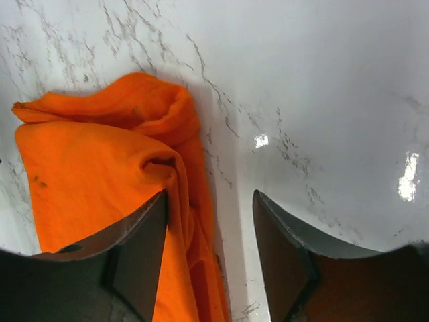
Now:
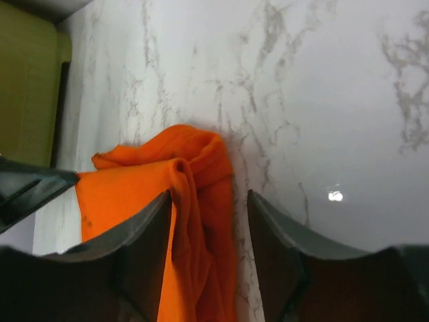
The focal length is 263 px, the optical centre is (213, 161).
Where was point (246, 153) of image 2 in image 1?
[140, 37]
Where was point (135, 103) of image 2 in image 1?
[24, 54]
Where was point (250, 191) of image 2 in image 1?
on the gripper
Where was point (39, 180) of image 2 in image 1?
out of view
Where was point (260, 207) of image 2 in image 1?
on the gripper
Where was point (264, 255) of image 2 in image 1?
on the gripper
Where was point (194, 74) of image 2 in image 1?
out of view
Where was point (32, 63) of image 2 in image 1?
out of view
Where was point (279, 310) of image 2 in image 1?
on the gripper
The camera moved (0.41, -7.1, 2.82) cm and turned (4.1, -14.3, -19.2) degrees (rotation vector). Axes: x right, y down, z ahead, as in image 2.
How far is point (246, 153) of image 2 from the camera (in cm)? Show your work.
Match in image 1: (140, 37)
Lens distortion: small
With the camera's turn undone = (140, 37) rotated by (-4.1, 14.3, 19.2) degrees = (247, 56)
Parallax in y = 56 - 153 = -97 px
Pixels from centre = 56 - 161 = -105 px
Depth = (focal length * move down - pixels from centre * move ahead) / parallax = (263 * (-7.1) - (-105) * 2.82) / (-97) = (-1867.3 - (-296.1)) / (-97) = -1571.2 / (-97) = 16.2 cm
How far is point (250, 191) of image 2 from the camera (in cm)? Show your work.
Match in image 1: it moves with the camera, so can't triangulate
Depth ≈ 14.8 cm
